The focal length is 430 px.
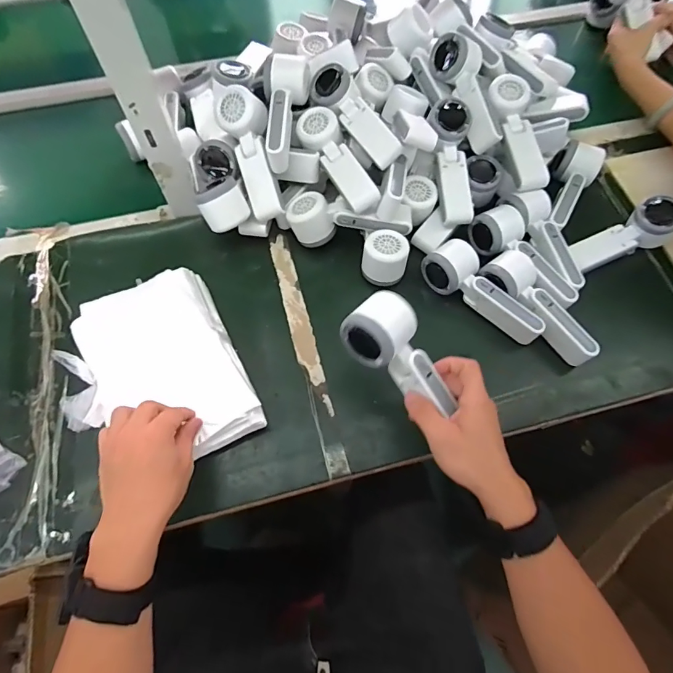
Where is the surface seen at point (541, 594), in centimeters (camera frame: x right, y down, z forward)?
(18.6, 23.4, 38.9)

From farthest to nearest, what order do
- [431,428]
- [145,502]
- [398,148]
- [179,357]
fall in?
1. [398,148]
2. [179,357]
3. [431,428]
4. [145,502]

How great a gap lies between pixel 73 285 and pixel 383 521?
543 millimetres

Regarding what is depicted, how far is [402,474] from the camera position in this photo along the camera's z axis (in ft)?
2.196

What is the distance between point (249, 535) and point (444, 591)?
609 mm

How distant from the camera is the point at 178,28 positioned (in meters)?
1.027

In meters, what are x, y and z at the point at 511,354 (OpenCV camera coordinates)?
(0.230, 0.024, 0.564)

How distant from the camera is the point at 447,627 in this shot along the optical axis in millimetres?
568

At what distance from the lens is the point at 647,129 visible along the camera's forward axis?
71.1 cm

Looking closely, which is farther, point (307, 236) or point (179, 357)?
point (307, 236)

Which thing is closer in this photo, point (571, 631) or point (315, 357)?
point (571, 631)

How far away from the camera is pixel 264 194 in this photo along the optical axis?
1.839 feet

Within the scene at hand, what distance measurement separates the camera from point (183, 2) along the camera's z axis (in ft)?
3.256

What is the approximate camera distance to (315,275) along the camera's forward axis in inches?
23.55

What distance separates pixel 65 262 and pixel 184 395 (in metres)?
0.285

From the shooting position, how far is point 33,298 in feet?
1.881

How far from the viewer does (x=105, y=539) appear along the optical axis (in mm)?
353

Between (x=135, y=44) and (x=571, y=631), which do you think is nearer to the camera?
(x=571, y=631)

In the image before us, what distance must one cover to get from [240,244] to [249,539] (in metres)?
0.772

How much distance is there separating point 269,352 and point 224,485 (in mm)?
167

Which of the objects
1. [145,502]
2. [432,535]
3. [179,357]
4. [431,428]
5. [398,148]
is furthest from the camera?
[432,535]

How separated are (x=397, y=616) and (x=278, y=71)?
0.733m

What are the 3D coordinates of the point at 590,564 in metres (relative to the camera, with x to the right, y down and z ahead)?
(0.355, 0.319, 0.602)
